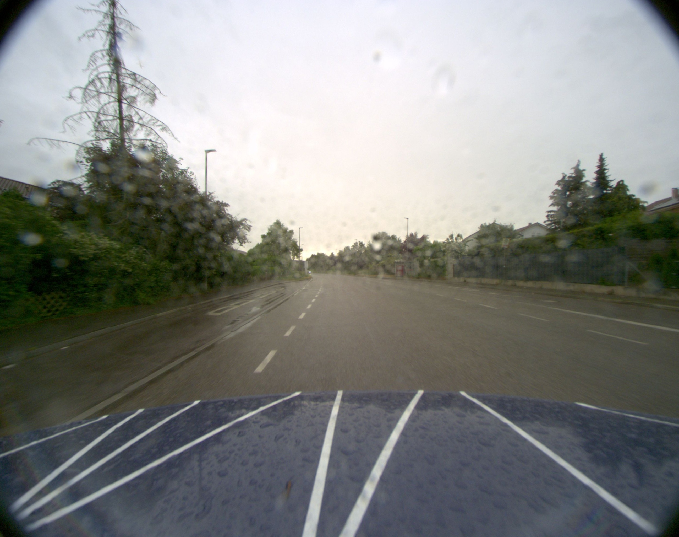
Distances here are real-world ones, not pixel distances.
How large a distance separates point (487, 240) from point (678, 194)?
893 inches

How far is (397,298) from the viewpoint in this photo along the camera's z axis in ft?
42.1

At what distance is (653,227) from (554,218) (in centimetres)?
1359

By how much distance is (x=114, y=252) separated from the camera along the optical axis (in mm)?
7770

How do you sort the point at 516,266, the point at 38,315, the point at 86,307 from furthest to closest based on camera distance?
1. the point at 516,266
2. the point at 86,307
3. the point at 38,315

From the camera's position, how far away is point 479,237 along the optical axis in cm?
5026

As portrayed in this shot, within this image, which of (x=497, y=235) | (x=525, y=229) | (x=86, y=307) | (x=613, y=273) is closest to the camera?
(x=86, y=307)

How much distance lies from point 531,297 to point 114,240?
17949 millimetres

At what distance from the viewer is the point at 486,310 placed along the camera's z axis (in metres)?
8.79

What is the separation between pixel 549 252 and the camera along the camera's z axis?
43.9 ft

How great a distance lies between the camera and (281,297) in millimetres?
13972

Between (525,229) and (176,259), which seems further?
(525,229)

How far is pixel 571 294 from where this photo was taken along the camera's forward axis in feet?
37.5

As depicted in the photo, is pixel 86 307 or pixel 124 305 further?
pixel 124 305

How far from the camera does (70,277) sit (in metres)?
6.87

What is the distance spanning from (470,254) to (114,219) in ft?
81.3

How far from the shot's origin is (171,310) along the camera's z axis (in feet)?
28.6

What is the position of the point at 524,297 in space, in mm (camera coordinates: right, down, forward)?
(8912, 1285, 11607)

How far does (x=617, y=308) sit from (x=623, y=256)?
3367mm

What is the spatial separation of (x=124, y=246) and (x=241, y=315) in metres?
6.58

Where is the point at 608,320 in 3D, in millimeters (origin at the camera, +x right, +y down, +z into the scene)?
(7587, 1400, 6767)

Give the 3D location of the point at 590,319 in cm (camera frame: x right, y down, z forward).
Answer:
(718, 139, 688)

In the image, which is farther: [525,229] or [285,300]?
[525,229]
